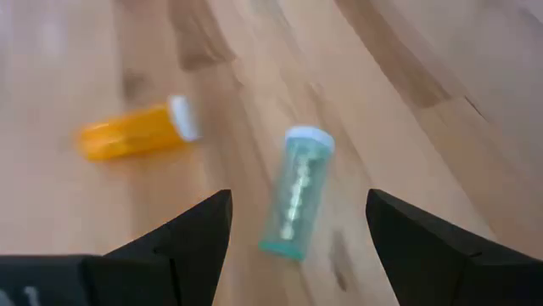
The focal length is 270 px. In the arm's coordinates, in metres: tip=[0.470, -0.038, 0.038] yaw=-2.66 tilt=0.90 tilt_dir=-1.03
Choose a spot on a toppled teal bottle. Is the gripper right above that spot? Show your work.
Toppled teal bottle: pixel (295, 193)
Spot straight below the gripper: (301, 228)
Gap right in the image ≈ -0.002 m
Gap up in the image ≈ 0.019 m
Image right, in the arm's axes = (cos(yaw), sin(yaw)) = (cos(-2.66), sin(-2.66)) = (-0.886, -0.463)
Image up, in the arm's axes = (-sin(yaw), cos(yaw)) = (0.463, -0.886)
Move = gap right * image right + gap up * image up = -0.002 * (-0.886, -0.463) + 0.019 * (0.463, -0.886) = (0.011, -0.016) m
Target = tip + move = (0.470, -0.038) + (0.011, -0.016) = (0.481, -0.054) m
Distance to move = sqrt(0.011^2 + (-0.016)^2) = 0.019 m
Lined up (within 0.02 m)? 0.019 < 0.02, so yes
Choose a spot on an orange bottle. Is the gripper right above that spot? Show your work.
Orange bottle: pixel (135, 132)
Spot straight below the gripper: (301, 228)
Gap right in the image ≈ -0.092 m
Gap up in the image ≈ 0.049 m
Image right, in the arm's axes = (cos(yaw), sin(yaw)) = (cos(-2.66), sin(-2.66)) = (-0.886, -0.463)
Image up, in the arm's axes = (-sin(yaw), cos(yaw)) = (0.463, -0.886)
Move = gap right * image right + gap up * image up = -0.092 * (-0.886, -0.463) + 0.049 * (0.463, -0.886) = (0.104, -0.001) m
Target = tip + move = (0.470, -0.038) + (0.104, -0.001) = (0.574, -0.039) m
Distance to move = sqrt(0.104^2 + (-0.001)^2) = 0.104 m
Lined up (within 0.02 m)? 0.104 >= 0.02, so no
